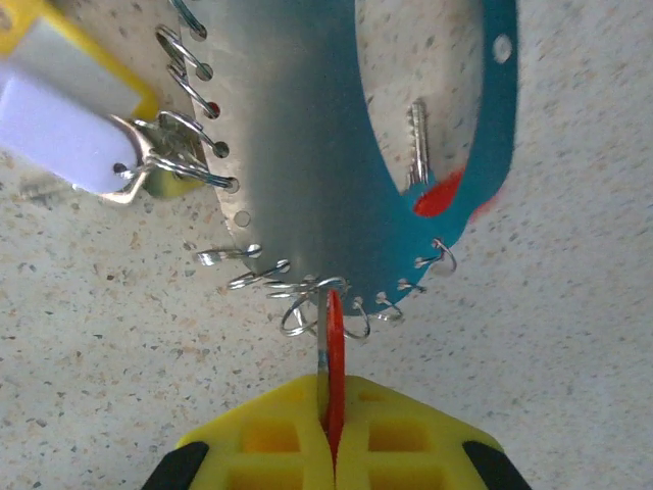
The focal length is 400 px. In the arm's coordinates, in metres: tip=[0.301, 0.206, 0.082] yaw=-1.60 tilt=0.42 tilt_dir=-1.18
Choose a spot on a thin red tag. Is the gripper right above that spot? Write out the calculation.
Thin red tag: pixel (332, 381)
Going straight down, the gripper lands at: (266, 292)
Gap right in the image ≈ -0.007 m (measured parallel to the ground, though from here the point appears right of the landing spot)
Gap up in the image ≈ 0.017 m (measured parallel to the ground, though from here the point appears below the landing spot)
Image right, in the arm's axes = (cos(yaw), sin(yaw)) = (cos(-1.60), sin(-1.60)) = (-0.029, -1.000)
Image up, in the arm's axes = (-sin(yaw), cos(yaw)) = (1.000, -0.029)
Move = gap right × image right + gap up × image up = -0.007 × (-0.029, -1.000) + 0.017 × (1.000, -0.029) = (0.017, 0.007) m
Target = tip + move = (0.301, 0.206) + (0.017, 0.007) = (0.318, 0.213) m
Length of the move = √(0.017² + 0.007²) = 0.018 m
Lined up (within 0.02 m)? 0.018 < 0.02, so yes
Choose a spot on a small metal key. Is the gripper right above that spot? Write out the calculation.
Small metal key: pixel (418, 143)
Going straight down, the gripper lands at: (266, 292)
Gap right in the image ≈ 0.065 m
Gap up in the image ≈ 0.054 m
Image right, in the arm's axes = (cos(yaw), sin(yaw)) = (cos(-1.60), sin(-1.60)) = (-0.029, -1.000)
Image up, in the arm's axes = (-sin(yaw), cos(yaw)) = (1.000, -0.029)
Move = gap right × image right + gap up × image up = 0.065 × (-0.029, -1.000) + 0.054 × (1.000, -0.029) = (0.052, -0.067) m
Target = tip + move = (0.301, 0.206) + (0.052, -0.067) = (0.353, 0.139) m
Length of the move = √(0.052² + (-0.067)²) = 0.085 m
Lined up (within 0.02 m)? 0.085 ≥ 0.02, so no
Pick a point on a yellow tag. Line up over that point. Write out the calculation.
Yellow tag: pixel (71, 56)
Going straight down, the gripper lands at: (266, 292)
Gap right in the image ≈ -0.052 m
Gap up in the image ≈ 0.082 m
Image right, in the arm's axes = (cos(yaw), sin(yaw)) = (cos(-1.60), sin(-1.60)) = (-0.029, -1.000)
Image up, in the arm's axes = (-sin(yaw), cos(yaw)) = (1.000, -0.029)
Move = gap right × image right + gap up × image up = -0.052 × (-0.029, -1.000) + 0.082 × (1.000, -0.029) = (0.084, 0.050) m
Target = tip + move = (0.301, 0.206) + (0.084, 0.050) = (0.385, 0.256) m
Length of the move = √(0.084² + 0.050²) = 0.098 m
Lined up already (within 0.02 m)? 0.098 ≥ 0.02, so no
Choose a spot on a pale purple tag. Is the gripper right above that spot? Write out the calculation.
Pale purple tag: pixel (61, 134)
Going straight down, the gripper lands at: (266, 292)
Gap right in the image ≈ -0.056 m
Gap up in the image ≈ 0.059 m
Image right, in the arm's axes = (cos(yaw), sin(yaw)) = (cos(-1.60), sin(-1.60)) = (-0.029, -1.000)
Image up, in the arm's axes = (-sin(yaw), cos(yaw)) = (1.000, -0.029)
Move = gap right × image right + gap up × image up = -0.056 × (-0.029, -1.000) + 0.059 × (1.000, -0.029) = (0.061, 0.054) m
Target = tip + move = (0.301, 0.206) + (0.061, 0.054) = (0.362, 0.260) m
Length of the move = √(0.061² + 0.054²) = 0.081 m
Lined up (within 0.02 m)? 0.081 ≥ 0.02, so no
